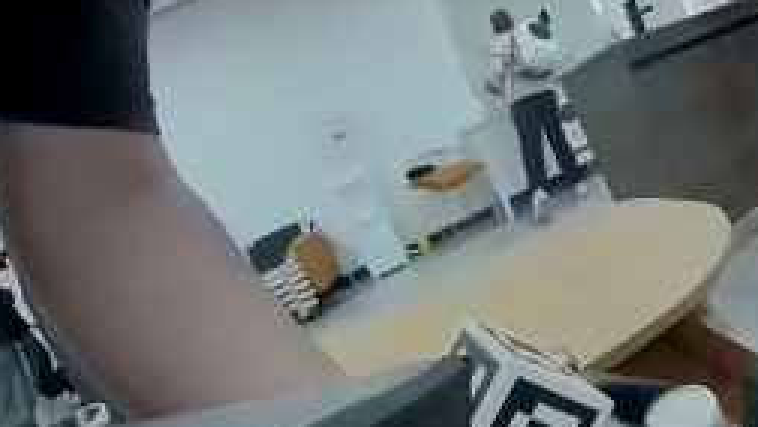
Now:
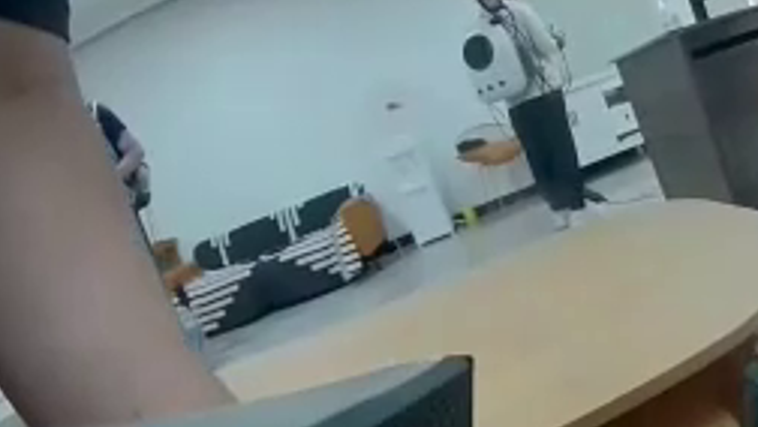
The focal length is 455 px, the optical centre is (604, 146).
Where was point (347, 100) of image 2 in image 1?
[292, 134]
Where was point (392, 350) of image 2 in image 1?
[362, 361]
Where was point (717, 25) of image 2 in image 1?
[654, 37]
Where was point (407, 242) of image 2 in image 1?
[362, 275]
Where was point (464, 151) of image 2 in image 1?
[414, 179]
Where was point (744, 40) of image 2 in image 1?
[680, 50]
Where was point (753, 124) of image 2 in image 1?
[694, 129]
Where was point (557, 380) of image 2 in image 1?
hidden
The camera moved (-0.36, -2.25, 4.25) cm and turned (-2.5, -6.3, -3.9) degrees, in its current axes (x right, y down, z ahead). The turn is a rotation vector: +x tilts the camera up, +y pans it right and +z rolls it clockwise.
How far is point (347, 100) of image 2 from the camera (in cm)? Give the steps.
In image 1: (292, 134)
Lens distortion: too large to triangulate
Depth by eye: about 341.7 cm
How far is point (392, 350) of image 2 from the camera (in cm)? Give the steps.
In image 1: (362, 361)
Lens distortion: too large to triangulate
Depth by eye: about 51.7 cm
